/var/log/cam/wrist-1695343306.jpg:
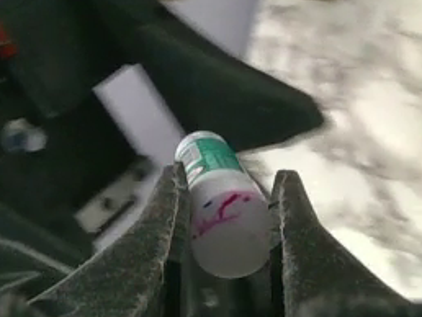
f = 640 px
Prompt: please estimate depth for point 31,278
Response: 18.7 cm

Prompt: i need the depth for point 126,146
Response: 28.2 cm

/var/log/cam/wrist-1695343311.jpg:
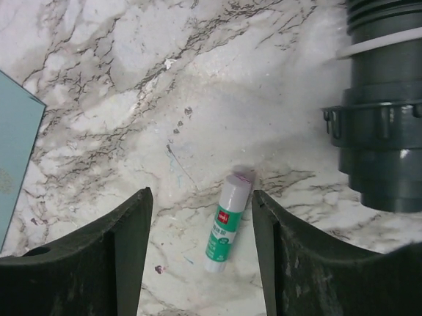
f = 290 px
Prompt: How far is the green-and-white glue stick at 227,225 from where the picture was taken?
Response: 21.3 cm

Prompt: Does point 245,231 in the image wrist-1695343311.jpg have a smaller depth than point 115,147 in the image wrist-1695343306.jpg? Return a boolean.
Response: true

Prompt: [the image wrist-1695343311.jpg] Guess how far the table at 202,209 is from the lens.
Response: 23.9 cm

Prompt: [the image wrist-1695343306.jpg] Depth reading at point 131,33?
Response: 25.8 cm

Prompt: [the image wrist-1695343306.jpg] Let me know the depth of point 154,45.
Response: 25.3 cm

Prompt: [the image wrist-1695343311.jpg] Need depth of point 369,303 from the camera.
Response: 4.4 cm

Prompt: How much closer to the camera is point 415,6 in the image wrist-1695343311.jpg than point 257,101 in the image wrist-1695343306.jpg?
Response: 12.0 cm

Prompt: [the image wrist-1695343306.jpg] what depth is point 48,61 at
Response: 25.1 cm

